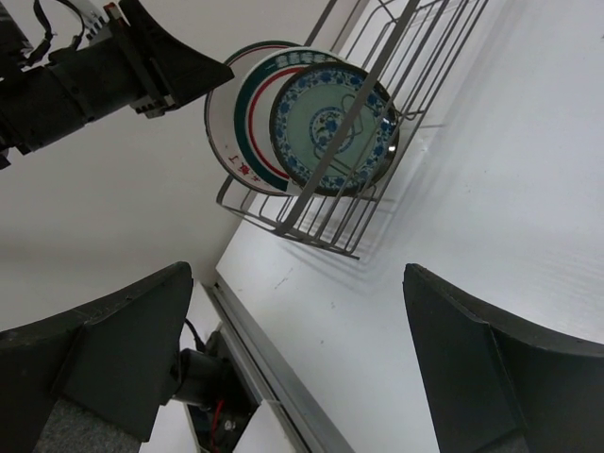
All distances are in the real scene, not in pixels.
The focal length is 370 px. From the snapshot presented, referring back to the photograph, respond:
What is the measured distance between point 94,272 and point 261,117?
0.46 meters

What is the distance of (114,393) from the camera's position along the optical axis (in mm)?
92

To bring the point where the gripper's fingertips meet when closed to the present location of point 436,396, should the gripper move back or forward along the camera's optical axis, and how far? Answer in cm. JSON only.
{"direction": "back", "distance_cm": 3.9}

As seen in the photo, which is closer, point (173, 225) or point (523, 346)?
point (523, 346)

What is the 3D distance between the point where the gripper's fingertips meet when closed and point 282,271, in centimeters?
37.6

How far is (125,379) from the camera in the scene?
9.7 cm

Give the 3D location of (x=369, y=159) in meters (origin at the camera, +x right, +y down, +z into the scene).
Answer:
(0.069, -0.074, 0.431)

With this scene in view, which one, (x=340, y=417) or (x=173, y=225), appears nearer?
(x=340, y=417)

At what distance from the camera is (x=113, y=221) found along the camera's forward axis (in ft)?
2.18

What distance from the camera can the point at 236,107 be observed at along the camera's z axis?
0.44m

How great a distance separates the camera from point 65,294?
2.140 feet

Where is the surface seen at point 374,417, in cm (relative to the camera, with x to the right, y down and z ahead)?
(5.1, 15.5, 29.4)

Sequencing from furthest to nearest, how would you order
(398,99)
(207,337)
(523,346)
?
(207,337), (398,99), (523,346)

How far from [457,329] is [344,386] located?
268 millimetres

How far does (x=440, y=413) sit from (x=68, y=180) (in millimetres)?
694

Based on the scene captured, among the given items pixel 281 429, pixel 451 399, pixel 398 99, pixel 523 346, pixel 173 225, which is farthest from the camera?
pixel 173 225

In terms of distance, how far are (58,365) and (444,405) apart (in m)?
0.10

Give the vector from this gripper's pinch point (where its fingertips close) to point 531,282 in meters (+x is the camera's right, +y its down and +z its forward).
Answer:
(0.155, 0.021, 0.099)

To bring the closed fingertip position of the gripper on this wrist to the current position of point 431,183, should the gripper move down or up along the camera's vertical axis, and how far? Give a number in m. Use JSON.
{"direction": "up", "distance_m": 0.059}

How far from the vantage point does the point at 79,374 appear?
0.08m

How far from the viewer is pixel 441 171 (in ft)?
1.20

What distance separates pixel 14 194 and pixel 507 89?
715 mm

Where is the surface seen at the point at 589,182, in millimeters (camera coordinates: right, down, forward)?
(190, -28, 249)

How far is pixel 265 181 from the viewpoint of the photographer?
43.9 cm

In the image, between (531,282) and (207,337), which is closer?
(531,282)

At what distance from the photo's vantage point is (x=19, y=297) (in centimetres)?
62.2

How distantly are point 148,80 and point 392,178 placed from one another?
0.27 meters
